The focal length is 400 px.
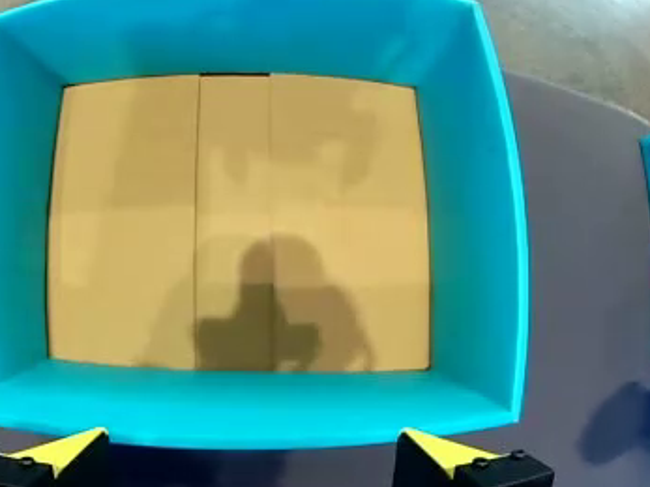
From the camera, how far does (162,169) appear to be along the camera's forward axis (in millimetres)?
327

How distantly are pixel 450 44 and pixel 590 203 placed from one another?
283 mm

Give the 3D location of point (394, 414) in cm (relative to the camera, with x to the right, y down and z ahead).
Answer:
(4.7, 10.6, 23.1)

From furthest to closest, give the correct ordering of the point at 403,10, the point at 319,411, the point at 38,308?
the point at 38,308, the point at 403,10, the point at 319,411

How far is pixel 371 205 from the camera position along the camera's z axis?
35.7cm

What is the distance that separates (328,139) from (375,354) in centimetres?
19.8

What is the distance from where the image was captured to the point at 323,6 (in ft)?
0.848

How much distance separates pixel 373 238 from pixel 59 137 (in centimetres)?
31.6

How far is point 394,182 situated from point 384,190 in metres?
0.012

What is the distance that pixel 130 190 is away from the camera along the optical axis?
320 mm

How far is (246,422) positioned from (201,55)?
299 millimetres

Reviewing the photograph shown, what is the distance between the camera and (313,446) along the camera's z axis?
19.8 centimetres

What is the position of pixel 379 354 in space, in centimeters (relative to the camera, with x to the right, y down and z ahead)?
(5.1, 9.8, 34.4)

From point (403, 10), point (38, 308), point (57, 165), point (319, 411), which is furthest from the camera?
point (57, 165)

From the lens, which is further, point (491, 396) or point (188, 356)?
point (188, 356)

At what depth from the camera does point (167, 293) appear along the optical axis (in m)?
0.317

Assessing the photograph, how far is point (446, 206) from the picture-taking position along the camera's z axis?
32.8cm

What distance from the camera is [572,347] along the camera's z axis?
39.2cm

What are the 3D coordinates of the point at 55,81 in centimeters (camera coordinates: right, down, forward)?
(-25.2, -16.9, 29.8)

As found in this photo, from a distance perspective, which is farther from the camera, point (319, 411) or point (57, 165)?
point (57, 165)

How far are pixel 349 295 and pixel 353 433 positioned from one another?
0.154 metres

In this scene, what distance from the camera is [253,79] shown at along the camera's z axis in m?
0.351

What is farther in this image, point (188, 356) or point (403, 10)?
point (188, 356)
